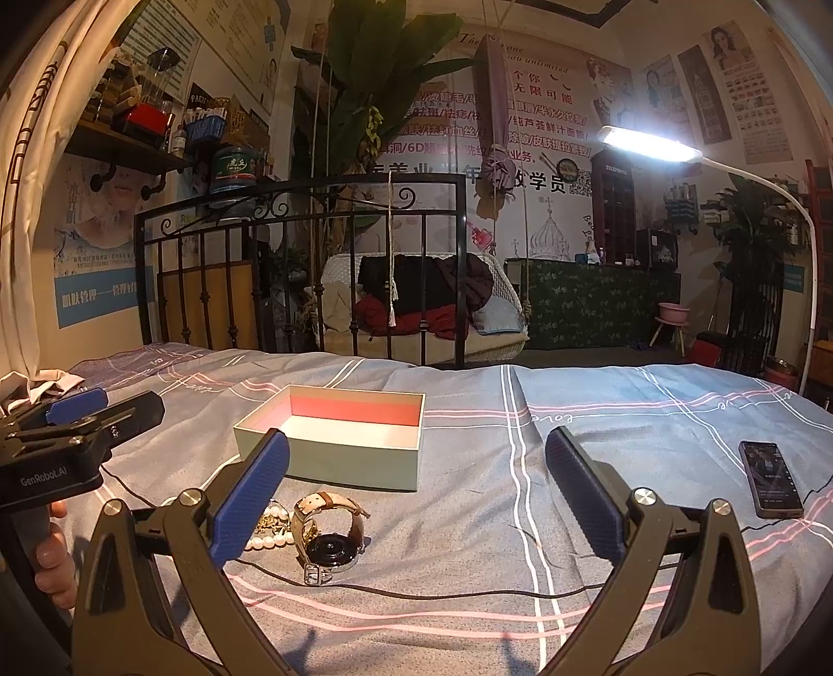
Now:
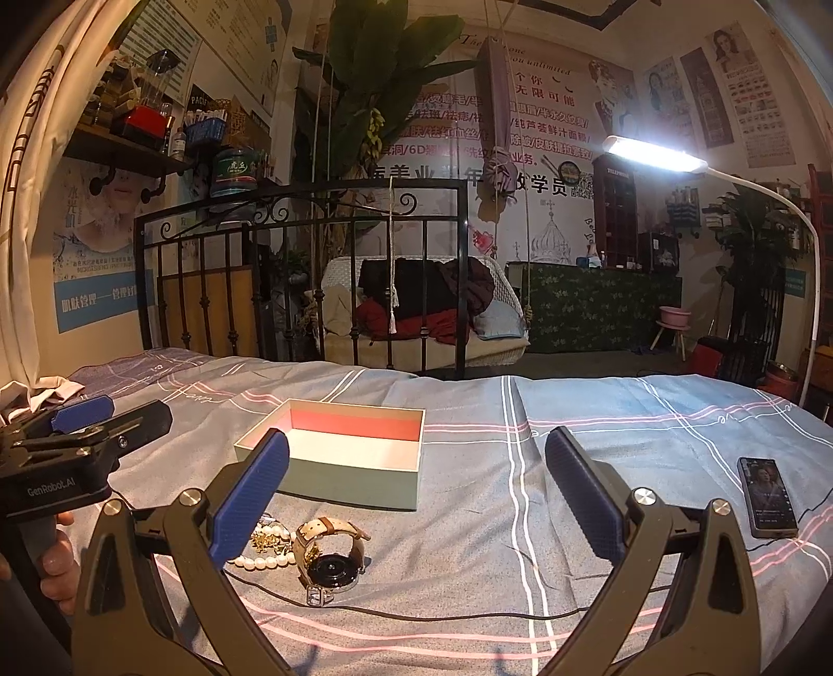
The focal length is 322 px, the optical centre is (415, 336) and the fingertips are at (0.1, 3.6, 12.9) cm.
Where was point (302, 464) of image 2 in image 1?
[302, 447]
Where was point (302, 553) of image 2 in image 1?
[300, 530]
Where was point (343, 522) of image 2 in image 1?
[343, 498]
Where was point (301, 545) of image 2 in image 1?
[299, 520]
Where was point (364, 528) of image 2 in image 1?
[364, 507]
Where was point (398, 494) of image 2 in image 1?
[398, 475]
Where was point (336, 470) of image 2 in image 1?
[336, 451]
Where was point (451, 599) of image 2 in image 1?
[453, 577]
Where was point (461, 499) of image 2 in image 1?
[462, 480]
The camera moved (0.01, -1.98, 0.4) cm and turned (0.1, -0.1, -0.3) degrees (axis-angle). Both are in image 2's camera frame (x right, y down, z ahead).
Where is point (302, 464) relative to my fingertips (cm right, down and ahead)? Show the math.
Match in image 1: (302, 447)
Lens distortion: too large to triangulate
Depth by eye ~ 28.1 cm
Right of the camera ~ -11.0 cm
Down from the camera ~ 12.5 cm
From the fingertips = (right, down, depth) - fingertips = (-11.0, 12.5, 28.1) - (0.1, 3.6, 12.9) = (-11.1, 8.9, 15.2) cm
Would the fingertips close on that exact spot? no
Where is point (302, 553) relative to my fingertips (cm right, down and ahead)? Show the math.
Match in image 1: (300, 530)
Lens distortion: too large to triangulate
Depth by eye ~ 17.7 cm
Right of the camera ~ -7.9 cm
Down from the camera ~ 15.2 cm
From the fingertips = (right, down, depth) - fingertips = (-7.9, 15.2, 17.7) - (0.1, 3.6, 12.9) = (-8.0, 11.6, 4.8) cm
Would the fingertips close on that exact spot? no
